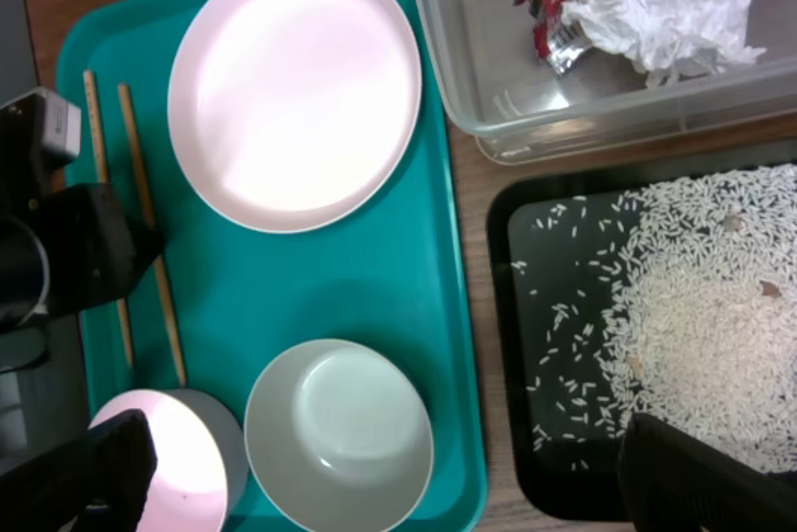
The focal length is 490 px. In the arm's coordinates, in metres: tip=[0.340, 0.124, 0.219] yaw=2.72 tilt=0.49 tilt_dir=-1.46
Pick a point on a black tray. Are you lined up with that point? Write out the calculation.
Black tray: at (574, 495)
Where the gripper would land: (476, 310)
Gap right in the picture ≈ 0.060 m
Gap up in the picture ≈ -0.110 m
Picture right, in the arm's axes = (cos(yaw), sin(yaw)) = (cos(2.72), sin(2.72)) = (-0.912, 0.409)
Picture up, in the arm's axes = (-sin(yaw), cos(yaw)) = (-0.409, -0.912)
Move = gap right × picture right + gap up × picture up = 0.060 × (-0.912, 0.409) + (-0.110) × (-0.409, -0.912) = (-0.010, 0.125) m
New position = tip + move = (0.340, 0.124) + (-0.010, 0.125) = (0.330, 0.249) m
Length of the move = √((-0.010)² + 0.125²) = 0.125 m
Lined up (within 0.02 m)? 0.125 ≥ 0.02, so no
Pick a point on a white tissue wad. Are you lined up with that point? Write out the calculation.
White tissue wad: at (675, 29)
Where the gripper would land: (476, 310)
Gap right in the picture ≈ 0.097 m
Gap up in the picture ≈ 0.145 m
Picture right, in the arm's axes = (cos(yaw), sin(yaw)) = (cos(2.72), sin(2.72)) = (-0.912, 0.409)
Picture up, in the arm's axes = (-sin(yaw), cos(yaw)) = (-0.409, -0.912)
Move = gap right × picture right + gap up × picture up = 0.097 × (-0.912, 0.409) + 0.145 × (-0.409, -0.912) = (-0.148, -0.093) m
New position = tip + move = (0.340, 0.124) + (-0.148, -0.093) = (0.192, 0.031) m
Length of the move = √((-0.148)² + (-0.093)²) = 0.175 m
Lined up (within 0.02 m)? 0.175 ≥ 0.02, so no
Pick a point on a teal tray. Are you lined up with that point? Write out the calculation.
Teal tray: at (360, 281)
Where the gripper would land: (476, 310)
Gap right in the picture ≈ -0.079 m
Gap up in the picture ≈ 0.017 m
Picture right, in the arm's axes = (cos(yaw), sin(yaw)) = (cos(2.72), sin(2.72)) = (-0.912, 0.409)
Picture up, in the arm's axes = (-sin(yaw), cos(yaw)) = (-0.409, -0.912)
Move = gap right × picture right + gap up × picture up = -0.079 × (-0.912, 0.409) + 0.017 × (-0.409, -0.912) = (0.065, -0.048) m
New position = tip + move = (0.340, 0.124) + (0.065, -0.048) = (0.405, 0.076) m
Length of the move = √(0.065² + (-0.048)²) = 0.081 m
Lined up (within 0.02 m)? 0.081 ≥ 0.02, so no
